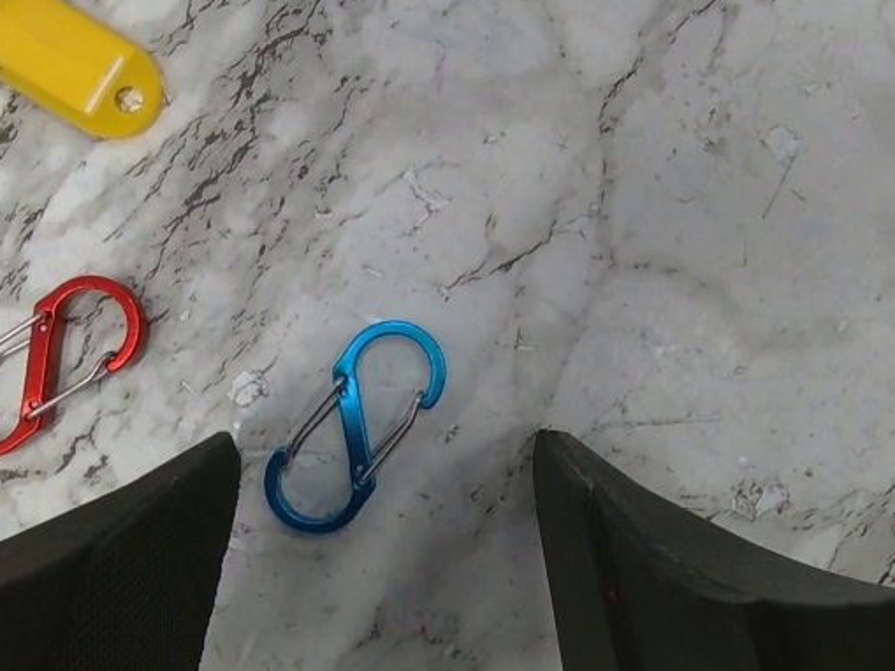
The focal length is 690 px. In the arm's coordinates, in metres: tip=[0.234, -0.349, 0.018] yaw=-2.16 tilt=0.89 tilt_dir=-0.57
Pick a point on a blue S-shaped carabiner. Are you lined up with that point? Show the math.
Blue S-shaped carabiner: at (345, 397)
Spot straight below the gripper: (386, 446)
Gap right in the image ≈ -0.009 m
Gap up in the image ≈ 0.011 m
Image right, in the arm's axes = (cos(yaw), sin(yaw)) = (cos(-2.16), sin(-2.16)) = (-0.556, -0.831)
Image up, in the arm's axes = (-sin(yaw), cos(yaw)) = (0.831, -0.556)
Move = gap right × image right + gap up × image up = -0.009 × (-0.556, -0.831) + 0.011 × (0.831, -0.556) = (0.014, 0.001) m
New position = tip + move = (0.234, -0.349) + (0.014, 0.001) = (0.248, -0.348) m
Length of the move = √(0.014² + 0.001²) = 0.014 m
Lined up (within 0.02 m)? 0.014 < 0.02, so yes
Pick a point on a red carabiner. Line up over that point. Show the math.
Red carabiner: at (48, 322)
Spot straight below the gripper: (386, 446)
Gap right in the image ≈ -0.072 m
Gap up in the image ≈ 0.027 m
Image right, in the arm's axes = (cos(yaw), sin(yaw)) = (cos(-2.16), sin(-2.16)) = (-0.556, -0.831)
Image up, in the arm's axes = (-sin(yaw), cos(yaw)) = (0.831, -0.556)
Move = gap right × image right + gap up × image up = -0.072 × (-0.556, -0.831) + 0.027 × (0.831, -0.556) = (0.062, 0.045) m
New position = tip + move = (0.234, -0.349) + (0.062, 0.045) = (0.296, -0.304) m
Length of the move = √(0.062² + 0.045²) = 0.077 m
Lined up before the move (within 0.02 m)? 0.077 ≥ 0.02, so no
